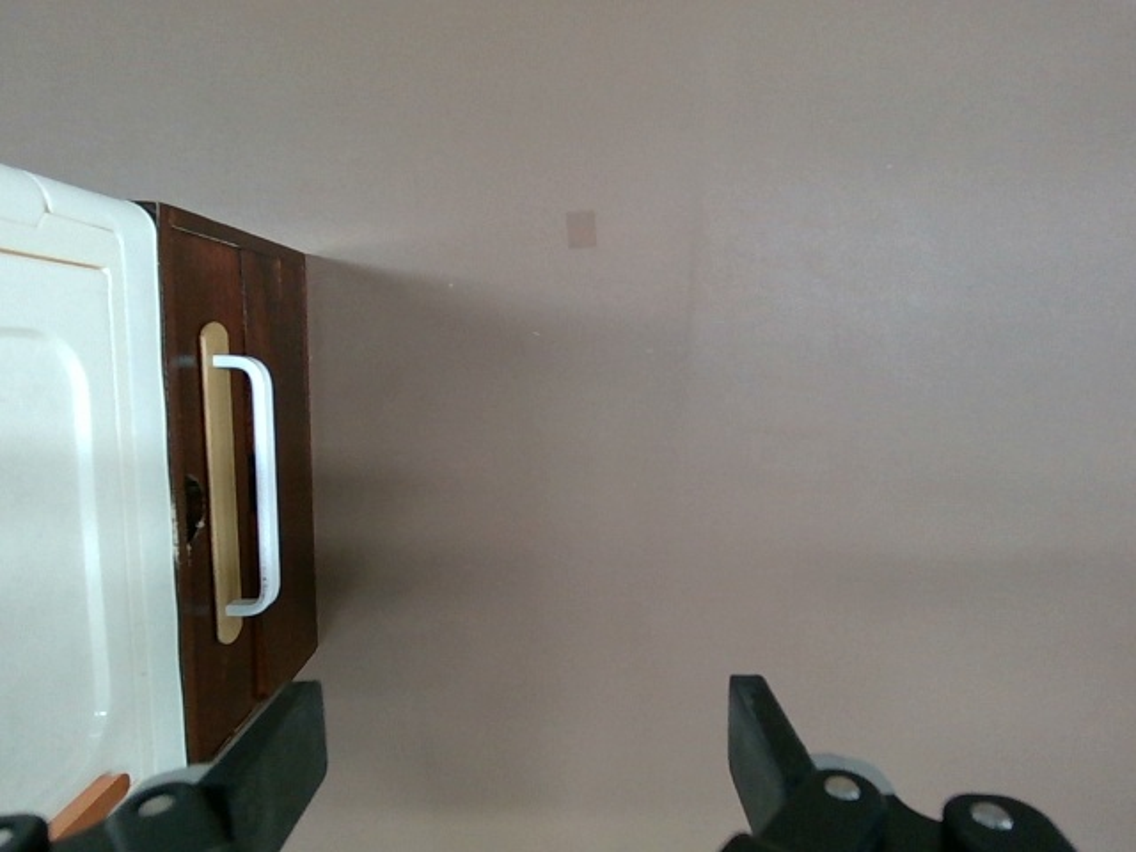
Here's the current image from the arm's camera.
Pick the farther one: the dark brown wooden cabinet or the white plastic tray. dark brown wooden cabinet
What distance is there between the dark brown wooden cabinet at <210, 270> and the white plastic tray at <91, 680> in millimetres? 241
